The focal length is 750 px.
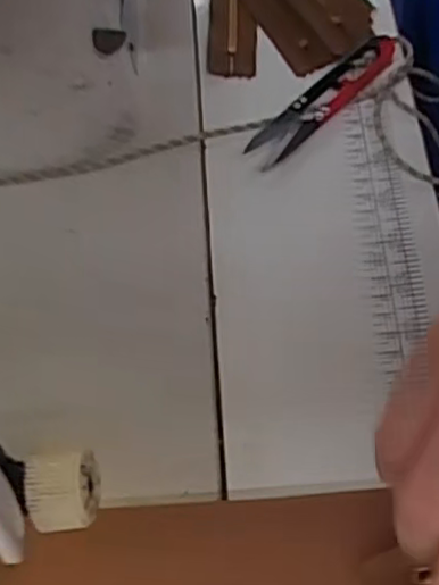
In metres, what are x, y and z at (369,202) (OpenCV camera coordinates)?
(0.073, -0.043, 0.373)

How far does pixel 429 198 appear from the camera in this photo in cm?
36.8

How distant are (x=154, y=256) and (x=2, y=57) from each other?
103mm

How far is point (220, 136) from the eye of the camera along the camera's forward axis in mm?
406

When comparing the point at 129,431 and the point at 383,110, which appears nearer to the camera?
the point at 129,431

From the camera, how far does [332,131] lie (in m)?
0.399

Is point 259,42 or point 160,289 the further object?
point 259,42

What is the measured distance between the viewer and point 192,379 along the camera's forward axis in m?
0.338

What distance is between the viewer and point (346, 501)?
281 mm

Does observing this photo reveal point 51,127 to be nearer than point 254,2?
Yes

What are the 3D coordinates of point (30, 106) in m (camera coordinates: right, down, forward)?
(-0.084, -0.082, 0.377)

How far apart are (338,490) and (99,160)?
0.701 ft

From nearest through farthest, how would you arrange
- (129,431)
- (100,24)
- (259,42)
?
(129,431) → (100,24) → (259,42)

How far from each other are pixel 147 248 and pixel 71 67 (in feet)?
0.276

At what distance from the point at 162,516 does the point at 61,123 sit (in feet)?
0.653

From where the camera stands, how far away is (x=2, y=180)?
40.7 centimetres

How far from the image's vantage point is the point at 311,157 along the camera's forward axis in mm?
391

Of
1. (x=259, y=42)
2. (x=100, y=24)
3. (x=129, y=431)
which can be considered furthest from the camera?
(x=259, y=42)

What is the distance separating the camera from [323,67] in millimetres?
427

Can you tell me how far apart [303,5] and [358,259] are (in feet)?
0.541

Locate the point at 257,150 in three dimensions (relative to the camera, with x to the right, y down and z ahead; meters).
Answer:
(0.020, -0.068, 0.392)

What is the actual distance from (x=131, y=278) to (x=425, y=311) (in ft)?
0.465

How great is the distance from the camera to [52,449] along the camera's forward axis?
0.322 m
